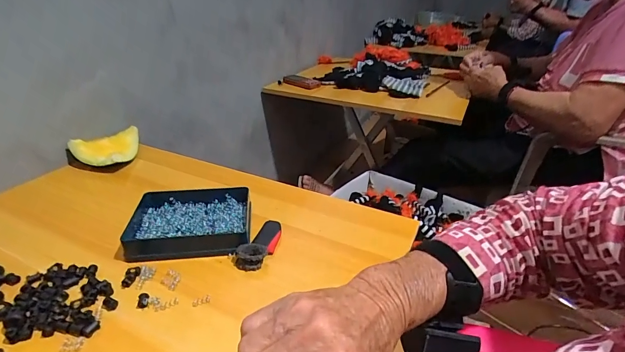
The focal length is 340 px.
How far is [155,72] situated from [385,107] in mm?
634

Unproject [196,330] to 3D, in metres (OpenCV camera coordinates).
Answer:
(-0.111, 0.149, 0.332)

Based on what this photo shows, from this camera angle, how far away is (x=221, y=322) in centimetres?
34.0

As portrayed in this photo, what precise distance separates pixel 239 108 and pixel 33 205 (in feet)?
2.210

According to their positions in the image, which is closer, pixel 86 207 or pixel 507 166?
pixel 86 207

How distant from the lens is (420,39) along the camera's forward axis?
79.43 inches

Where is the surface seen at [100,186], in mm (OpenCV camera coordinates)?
(-348, 17, 566)

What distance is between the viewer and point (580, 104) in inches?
30.18

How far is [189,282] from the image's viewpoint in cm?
38.6

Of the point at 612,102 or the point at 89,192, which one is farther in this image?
the point at 612,102

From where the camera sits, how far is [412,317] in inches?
10.58

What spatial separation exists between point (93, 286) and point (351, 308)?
0.289 metres

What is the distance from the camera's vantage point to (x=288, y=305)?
9.43 inches

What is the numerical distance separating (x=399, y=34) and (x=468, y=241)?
1.983 meters

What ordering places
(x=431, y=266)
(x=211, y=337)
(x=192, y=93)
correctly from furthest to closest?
(x=192, y=93), (x=211, y=337), (x=431, y=266)

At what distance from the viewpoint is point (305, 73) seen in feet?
4.019

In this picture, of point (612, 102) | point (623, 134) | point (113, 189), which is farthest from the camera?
point (623, 134)

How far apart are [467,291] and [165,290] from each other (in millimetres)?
302

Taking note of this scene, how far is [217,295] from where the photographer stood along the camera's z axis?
37.2 centimetres

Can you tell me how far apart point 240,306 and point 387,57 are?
110.6cm

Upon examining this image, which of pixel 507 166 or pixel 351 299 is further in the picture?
pixel 507 166

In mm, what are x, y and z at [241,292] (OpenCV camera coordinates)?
(-77, 127, 377)

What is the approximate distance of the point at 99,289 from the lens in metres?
0.364
